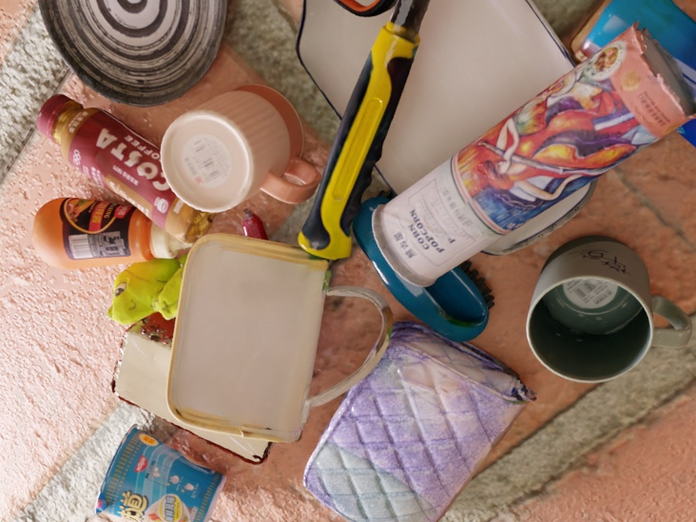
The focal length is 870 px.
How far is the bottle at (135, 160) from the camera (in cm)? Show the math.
Edges: (41, 106), (211, 225)
True span ≈ 17.9 cm
Span in the image = √((211 − 41)² + (225 − 106)²) = 208 px
Distance = focal length × true span / span in the image = 870 × 17.9 / 208 = 74.9 cm
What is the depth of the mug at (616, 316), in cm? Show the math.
Edges: (525, 323), (692, 323)
True span ≈ 12.3 cm
Span in the image = 692 − 525 = 167 px
Distance = focal length × true span / span in the image = 870 × 12.3 / 167 = 64.1 cm
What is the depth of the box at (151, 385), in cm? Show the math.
Edges: (141, 321), (258, 464)
True span ≈ 17.4 cm
Span in the image = √((258 − 141)² + (464 − 321)²) = 185 px
Distance = focal length × true span / span in the image = 870 × 17.4 / 185 = 81.8 cm
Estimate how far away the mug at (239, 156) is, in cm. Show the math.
Edges: (162, 170), (319, 170)
True span ≈ 12.4 cm
Span in the image = 319 − 162 = 157 px
Distance = focal length × true span / span in the image = 870 × 12.4 / 157 = 68.7 cm
